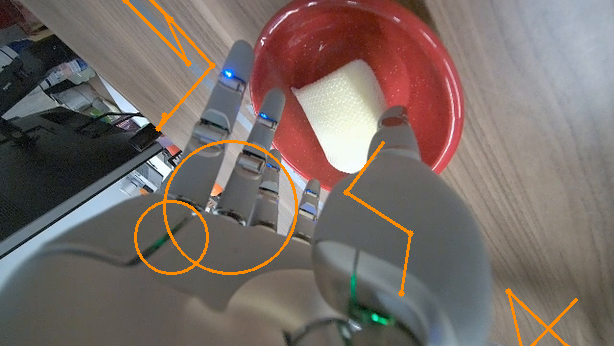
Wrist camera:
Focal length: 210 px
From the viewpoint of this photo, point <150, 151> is 60.2cm away.
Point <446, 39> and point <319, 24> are 8.6cm apart.
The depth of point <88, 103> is 86.2cm.
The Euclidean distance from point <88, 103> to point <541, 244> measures 133.3cm.
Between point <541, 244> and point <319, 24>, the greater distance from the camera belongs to point <541, 244>.
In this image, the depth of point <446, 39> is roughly 14.1cm.
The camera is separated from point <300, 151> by 22.7cm.
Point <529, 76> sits 13.5cm from the camera.
